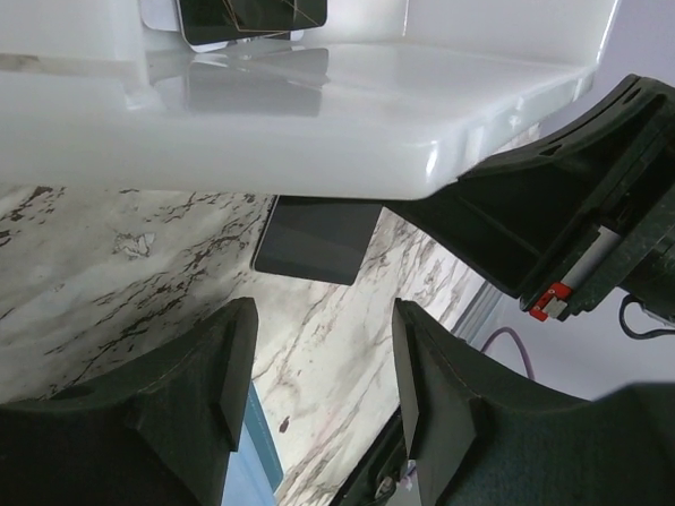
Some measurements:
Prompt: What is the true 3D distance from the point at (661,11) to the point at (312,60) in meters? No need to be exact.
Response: Around 0.47 metres.

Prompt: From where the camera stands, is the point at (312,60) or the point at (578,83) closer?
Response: The point at (312,60).

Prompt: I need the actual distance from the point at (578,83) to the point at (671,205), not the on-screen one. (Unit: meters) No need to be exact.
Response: Around 0.06 metres.

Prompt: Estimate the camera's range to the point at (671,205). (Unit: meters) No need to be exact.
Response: Around 0.15 metres.

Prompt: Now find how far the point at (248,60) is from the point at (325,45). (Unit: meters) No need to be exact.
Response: Around 0.05 metres.

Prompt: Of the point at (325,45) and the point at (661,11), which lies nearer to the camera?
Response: The point at (325,45).

